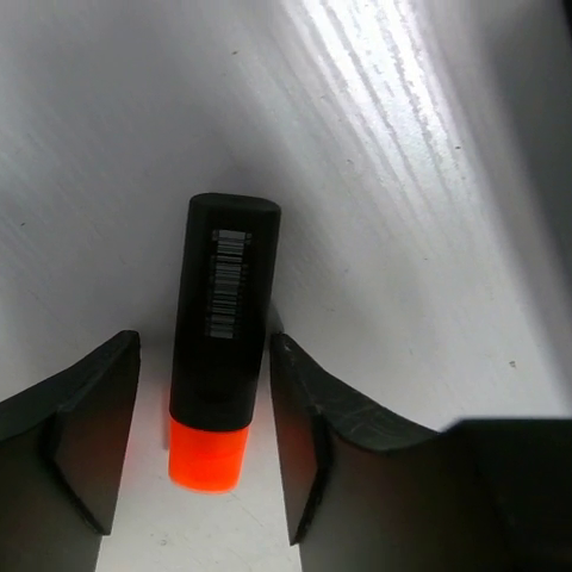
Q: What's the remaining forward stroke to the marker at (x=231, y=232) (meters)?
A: Roughly 0.006 meters ahead of the tips.
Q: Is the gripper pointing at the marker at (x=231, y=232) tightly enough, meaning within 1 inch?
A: no
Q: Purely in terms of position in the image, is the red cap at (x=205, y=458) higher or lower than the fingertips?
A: The red cap at (x=205, y=458) is lower in the image.
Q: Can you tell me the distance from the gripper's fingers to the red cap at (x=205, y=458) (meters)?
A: Looks like 0.040 meters.
